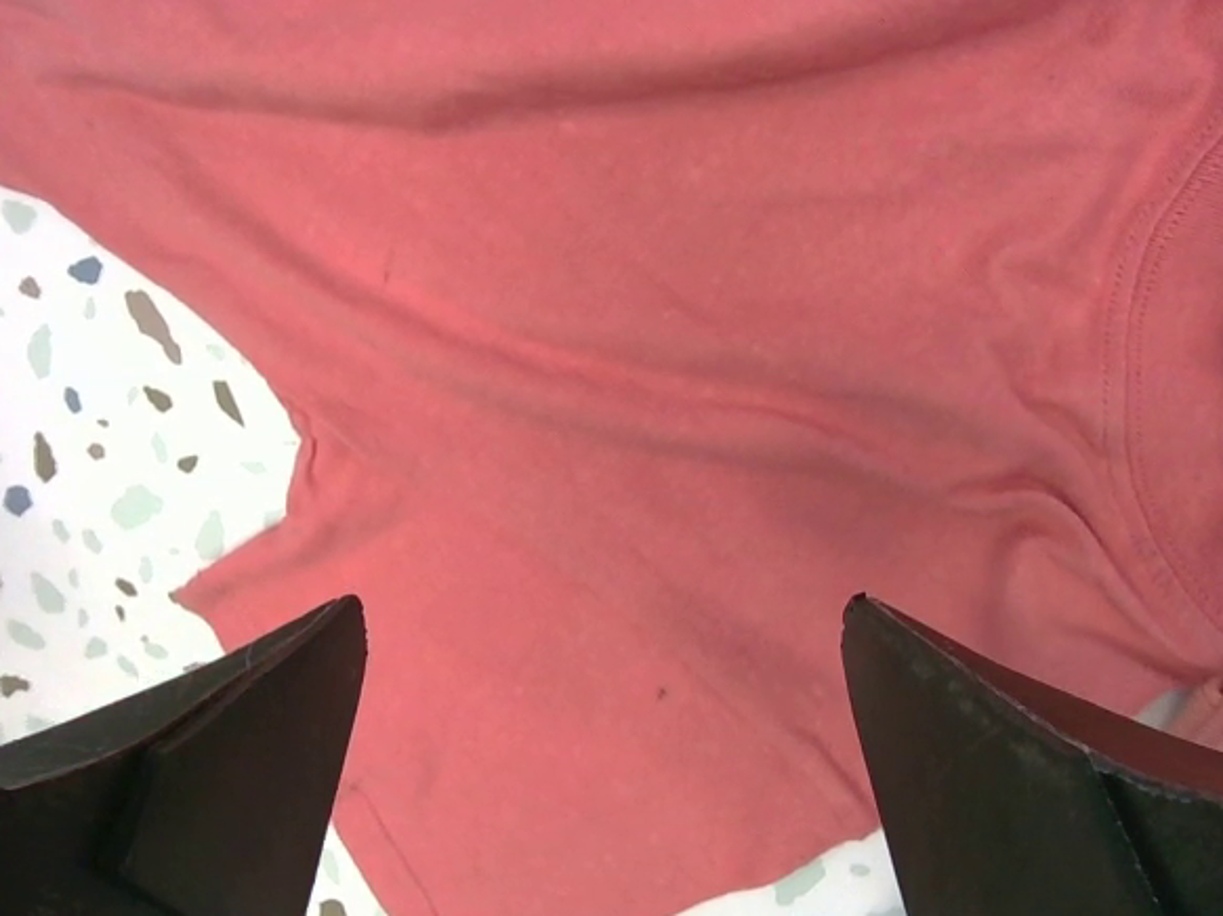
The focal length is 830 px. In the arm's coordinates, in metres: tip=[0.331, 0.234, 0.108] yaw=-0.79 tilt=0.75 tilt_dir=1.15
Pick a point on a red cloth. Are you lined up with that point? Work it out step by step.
Red cloth: at (679, 324)
Going straight down, the gripper lands at: (712, 519)
Gap right in the picture ≈ -0.009 m
Gap up in the picture ≈ 0.054 m
Picture right, in the arm's axes = (cos(yaw), sin(yaw)) = (cos(-0.79), sin(-0.79)) = (0.704, -0.710)
Picture up, in the arm's axes = (-sin(yaw), cos(yaw)) = (0.710, 0.704)
Move = gap right × picture right + gap up × picture up = -0.009 × (0.704, -0.710) + 0.054 × (0.710, 0.704) = (0.032, 0.044) m
Goal = tip + move = (0.331, 0.234) + (0.032, 0.044) = (0.363, 0.278) m
Length of the move = √(0.032² + 0.044²) = 0.054 m
Lined up (within 0.02 m)? 0.054 ≥ 0.02, so no
